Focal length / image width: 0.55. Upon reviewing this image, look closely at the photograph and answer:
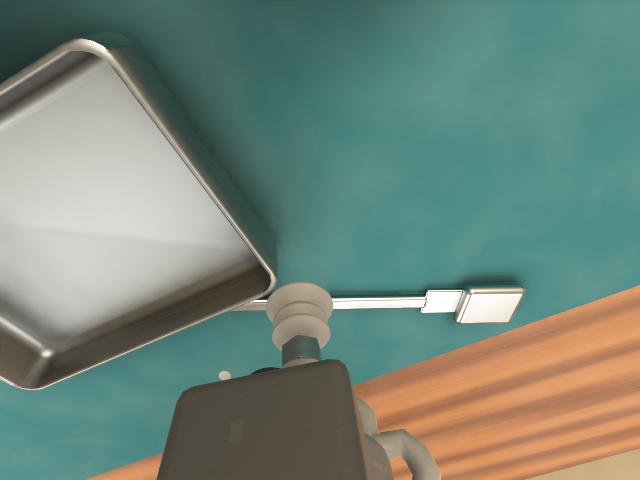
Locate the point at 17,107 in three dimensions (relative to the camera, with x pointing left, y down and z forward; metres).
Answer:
(0.107, -0.047, 0.127)

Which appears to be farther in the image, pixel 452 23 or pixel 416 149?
pixel 416 149

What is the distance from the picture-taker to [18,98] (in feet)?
0.402

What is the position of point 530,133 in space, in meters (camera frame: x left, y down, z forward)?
(-0.090, -0.045, 0.153)

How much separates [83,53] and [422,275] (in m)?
0.172

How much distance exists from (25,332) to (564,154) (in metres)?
0.280

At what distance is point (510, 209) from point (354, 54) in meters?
0.106

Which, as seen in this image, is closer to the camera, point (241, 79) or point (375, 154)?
point (241, 79)

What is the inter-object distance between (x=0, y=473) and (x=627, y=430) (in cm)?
53.8

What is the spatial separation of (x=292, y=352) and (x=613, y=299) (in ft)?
0.750

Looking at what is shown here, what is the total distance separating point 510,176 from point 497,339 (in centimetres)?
12.8

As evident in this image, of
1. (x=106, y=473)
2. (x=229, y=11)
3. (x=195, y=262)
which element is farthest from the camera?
(x=106, y=473)

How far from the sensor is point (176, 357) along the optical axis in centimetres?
21.6

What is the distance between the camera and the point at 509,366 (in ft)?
0.856

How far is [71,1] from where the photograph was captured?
11.4 cm

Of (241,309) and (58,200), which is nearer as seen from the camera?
(58,200)

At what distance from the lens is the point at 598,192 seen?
0.173 meters

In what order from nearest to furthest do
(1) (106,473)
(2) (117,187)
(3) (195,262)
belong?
(2) (117,187)
(3) (195,262)
(1) (106,473)

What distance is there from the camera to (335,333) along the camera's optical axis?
0.707 ft

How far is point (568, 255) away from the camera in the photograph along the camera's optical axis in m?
0.195

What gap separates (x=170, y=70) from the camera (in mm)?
128

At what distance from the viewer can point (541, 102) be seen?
0.146 m

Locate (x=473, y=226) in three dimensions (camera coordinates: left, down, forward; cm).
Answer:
(-7.7, -0.7, 17.9)
